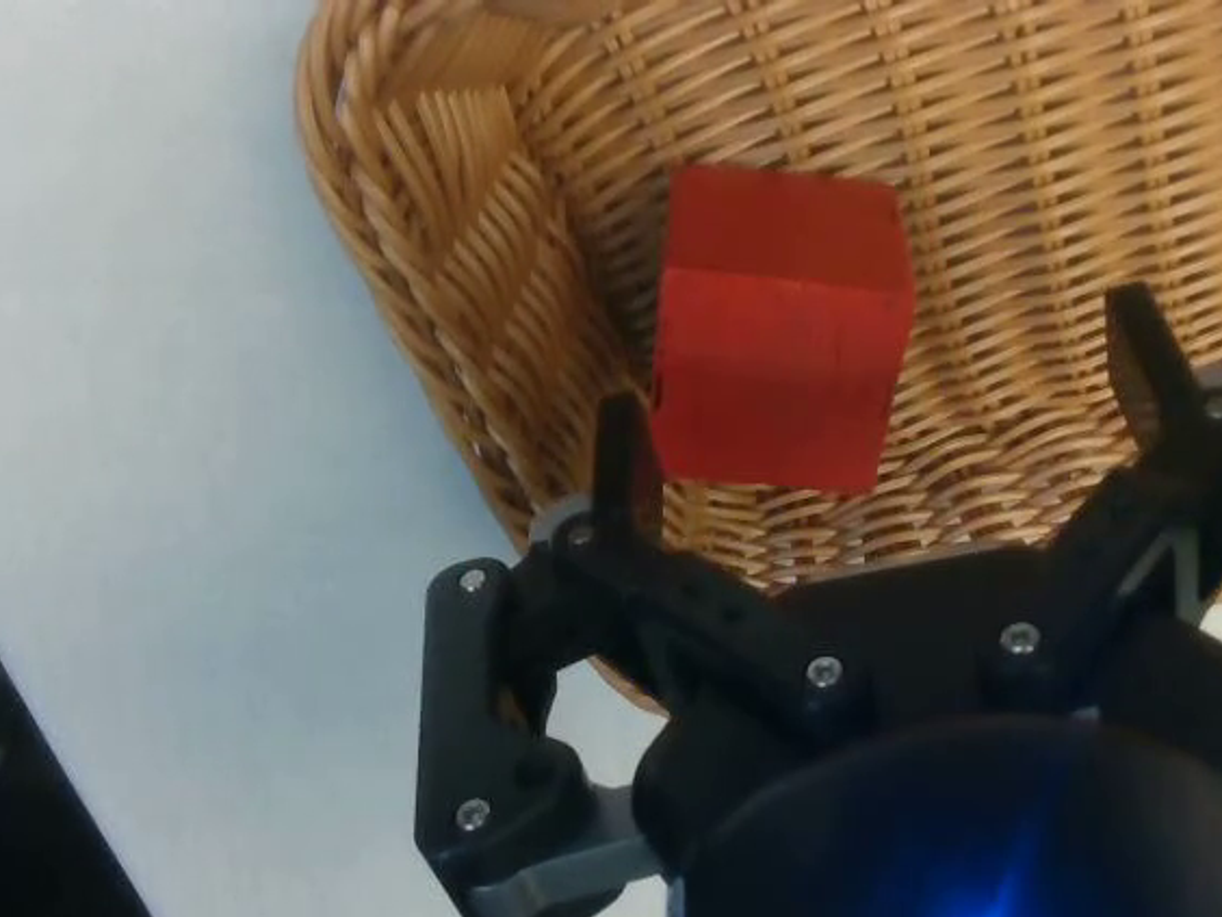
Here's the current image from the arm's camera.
- Measure the straight-line distance from the red block located at (774,328) to the wicker basket located at (427,196). Write numbers in words.
- Seven centimetres.
- the red block broader than 8 centimetres
Return a boolean.
- False
- What distance separates the red block from the camera? Write numbers in words.
- Twenty-six centimetres.
